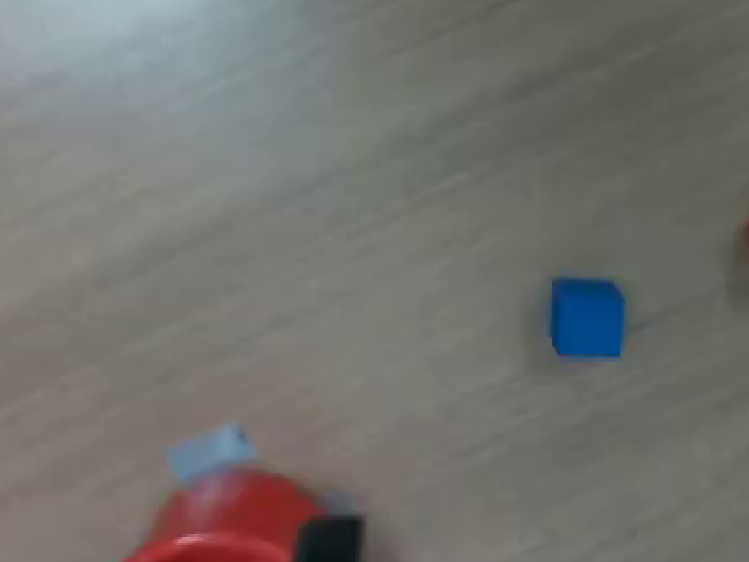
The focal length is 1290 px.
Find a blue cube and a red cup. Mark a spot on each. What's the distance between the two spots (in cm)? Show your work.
Blue cube: pixel (586, 310), depth ≈ 50.6 cm
Red cup: pixel (234, 539), depth ≈ 46.5 cm
Gap in the image plane ≈ 15.0 cm
Depth gap = 50.6 − 46.5 = 4.1 cm
Distance = √(gap in the image plane² + depth gap²) = √(15.0² + 4.1²) = 15.6 cm
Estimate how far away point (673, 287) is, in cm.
53.5
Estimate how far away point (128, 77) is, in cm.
51.3
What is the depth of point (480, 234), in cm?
52.9
